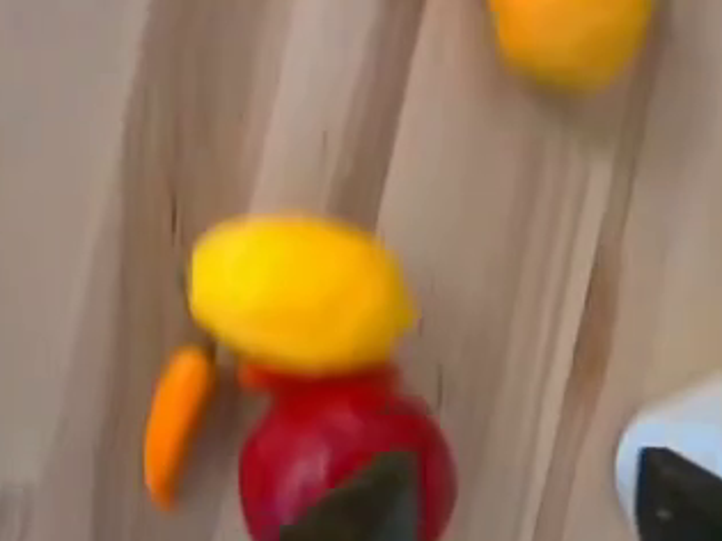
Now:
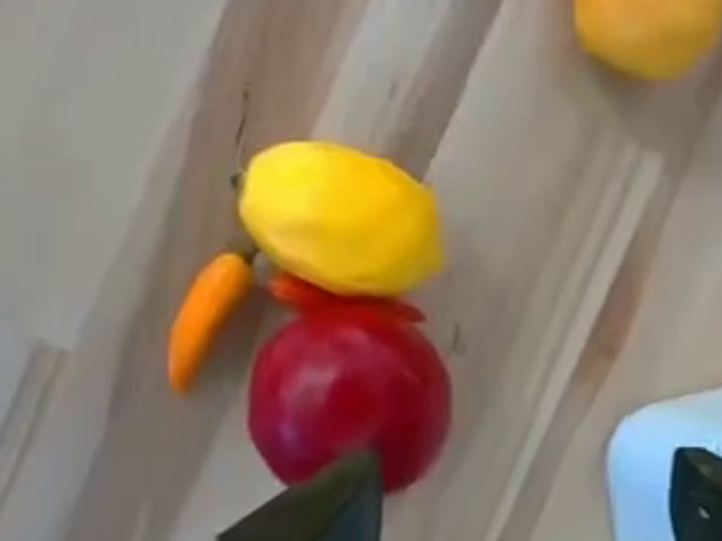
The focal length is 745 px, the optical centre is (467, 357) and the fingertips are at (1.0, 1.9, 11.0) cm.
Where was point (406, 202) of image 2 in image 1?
[365, 265]
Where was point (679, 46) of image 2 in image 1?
[606, 46]
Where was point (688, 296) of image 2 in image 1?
[663, 294]
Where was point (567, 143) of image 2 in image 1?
[513, 165]
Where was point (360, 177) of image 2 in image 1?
[311, 251]
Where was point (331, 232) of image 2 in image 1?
[293, 314]
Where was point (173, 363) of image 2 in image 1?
[151, 476]
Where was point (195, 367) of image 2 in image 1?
[176, 475]
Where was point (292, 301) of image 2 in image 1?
[265, 389]
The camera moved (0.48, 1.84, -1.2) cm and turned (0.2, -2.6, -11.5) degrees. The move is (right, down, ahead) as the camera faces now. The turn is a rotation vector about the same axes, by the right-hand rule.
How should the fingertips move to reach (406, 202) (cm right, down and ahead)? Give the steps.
Same point in image 1: (365, 265)
Lens distortion: small
Corrected for the turn = (365, 265) rotated by (-0.2, 2.6, 11.5) degrees = (419, 253)
Disparity in y = 253 − 202 = 51 px
Pixels from centre = 253 − 357 = -104 px
Depth = (focal length × move down − pixels from centre × move ahead) / disparity = (745 × 1.84 − (-104) × (-1.2)) / 51 = (1370.8 − 124.8) / 51 = 1246 / 51 = 24.4 cm
Right of the camera = (x − centre x) × depth / focal length = (406 − 467) × 24.4 / 745 = -2.0 cm
Down from the camera = (y − centre y) × depth / focal length = (202 − 357) × 24.4 / 745 = -5.1 cm
From the fingertips = (right, down, depth) − fingertips = (-2.0, -5.1, 24.4) − (1.0, 1.9, 11.0) = (-3.0, -7.0, 13.4) cm
Between the fingers? no
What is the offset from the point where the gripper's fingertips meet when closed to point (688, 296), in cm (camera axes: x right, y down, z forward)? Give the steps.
Same point in image 1: (663, 294)
Lens distortion: small
Corrected for the turn = (663, 294) rotated by (-0.2, 2.6, 11.5) degrees = (708, 340)
Disparity in y = 340 − 296 = 44 px
Pixels from centre = 340 − 357 = -17 px
Depth = (focal length × move down − pixels from centre × move ahead) / disparity = (745 × 1.84 − (-17) × (-1.2)) / 44 = (1370.8 − 20.4) / 44 = 1350.4 / 44 = 30.7 cm
Right of the camera = (x − centre x) × depth / focal length = (688 − 467) × 30.7 / 745 = 9.1 cm
Down from the camera = (y − centre y) × depth / focal length = (296 − 357) × 30.7 / 745 = -2.5 cm
From the fingertips = (right, down, depth) − fingertips = (9.1, -2.5, 30.7) − (1.0, 1.9, 11.0) = (8.1, -4.4, 19.7) cm
Between the fingers? no
